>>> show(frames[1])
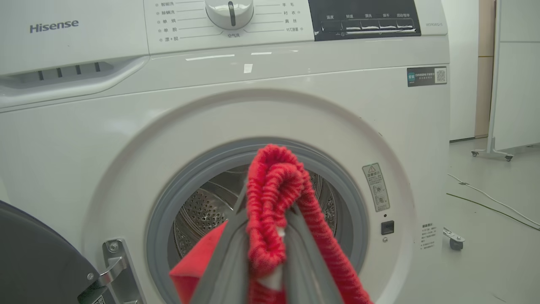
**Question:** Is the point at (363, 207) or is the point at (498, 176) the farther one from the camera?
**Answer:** point at (498, 176)

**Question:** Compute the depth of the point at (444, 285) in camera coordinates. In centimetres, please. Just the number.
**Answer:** 69.3

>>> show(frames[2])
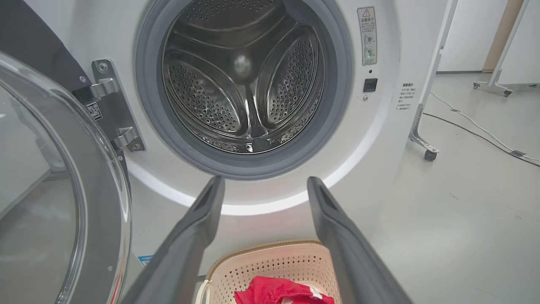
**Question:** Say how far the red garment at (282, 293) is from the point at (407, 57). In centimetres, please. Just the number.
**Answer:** 41.4

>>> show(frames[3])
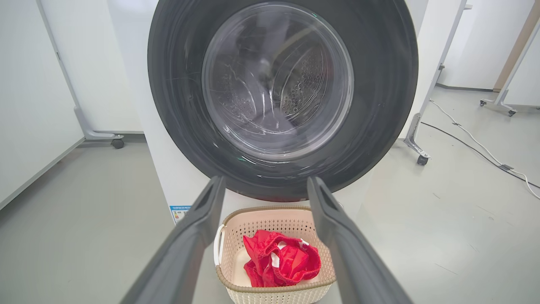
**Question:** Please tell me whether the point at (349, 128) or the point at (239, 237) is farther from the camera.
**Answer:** point at (239, 237)

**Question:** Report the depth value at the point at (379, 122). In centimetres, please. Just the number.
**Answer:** 35.8

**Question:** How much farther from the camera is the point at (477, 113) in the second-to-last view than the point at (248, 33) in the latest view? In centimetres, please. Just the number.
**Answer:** 104.6

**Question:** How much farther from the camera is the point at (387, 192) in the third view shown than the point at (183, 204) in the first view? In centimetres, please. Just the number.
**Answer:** 58.1

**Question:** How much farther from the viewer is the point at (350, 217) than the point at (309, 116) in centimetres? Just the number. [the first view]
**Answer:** 4.5

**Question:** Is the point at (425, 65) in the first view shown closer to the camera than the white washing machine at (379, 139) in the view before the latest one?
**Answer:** Yes.

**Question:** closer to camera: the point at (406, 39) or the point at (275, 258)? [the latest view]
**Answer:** point at (406, 39)

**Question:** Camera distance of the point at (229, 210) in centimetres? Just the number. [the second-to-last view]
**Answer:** 41.0

